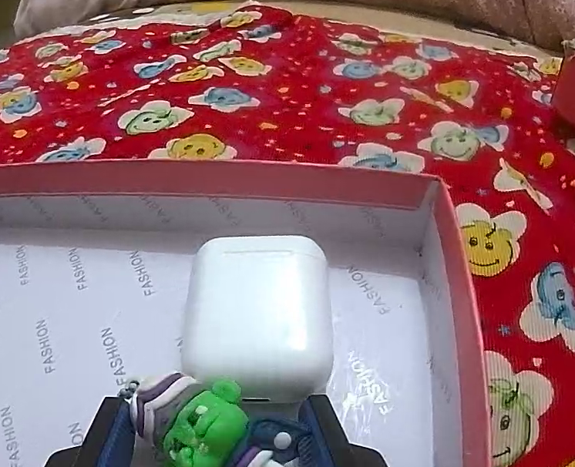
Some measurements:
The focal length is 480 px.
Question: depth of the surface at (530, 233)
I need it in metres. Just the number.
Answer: 0.176

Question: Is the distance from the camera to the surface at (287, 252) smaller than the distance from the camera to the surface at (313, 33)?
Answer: yes

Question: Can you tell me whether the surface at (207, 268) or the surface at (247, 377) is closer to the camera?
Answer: surface at (247, 377)

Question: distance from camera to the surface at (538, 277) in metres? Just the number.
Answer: 0.160

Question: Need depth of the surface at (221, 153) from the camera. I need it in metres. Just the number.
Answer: 0.219

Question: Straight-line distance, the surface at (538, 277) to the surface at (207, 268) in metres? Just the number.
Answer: 0.120

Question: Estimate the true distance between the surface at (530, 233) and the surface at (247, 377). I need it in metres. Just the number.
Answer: 0.130

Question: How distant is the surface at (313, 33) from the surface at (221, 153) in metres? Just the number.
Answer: 0.218

